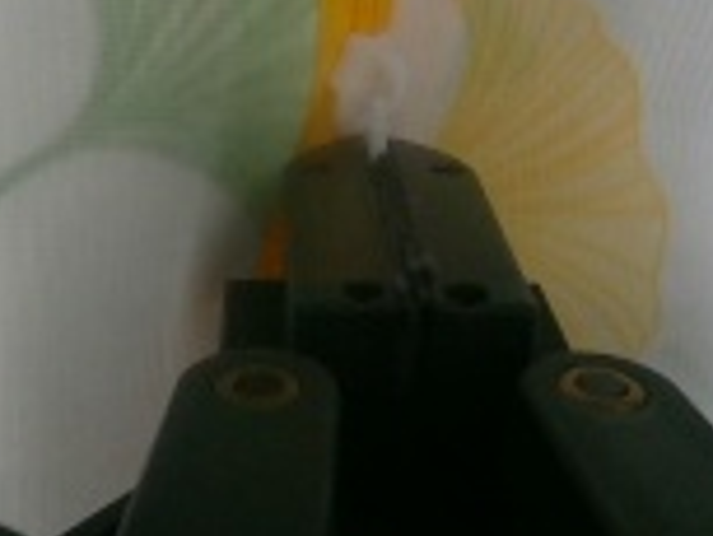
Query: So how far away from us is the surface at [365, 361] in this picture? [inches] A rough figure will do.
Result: 3
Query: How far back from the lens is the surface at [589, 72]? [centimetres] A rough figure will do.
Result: 13
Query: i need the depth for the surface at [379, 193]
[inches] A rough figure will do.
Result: 4
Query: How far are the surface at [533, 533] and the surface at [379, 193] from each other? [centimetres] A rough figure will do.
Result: 3
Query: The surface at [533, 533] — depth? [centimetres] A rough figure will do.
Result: 7
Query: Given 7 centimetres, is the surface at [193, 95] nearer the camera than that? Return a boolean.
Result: False
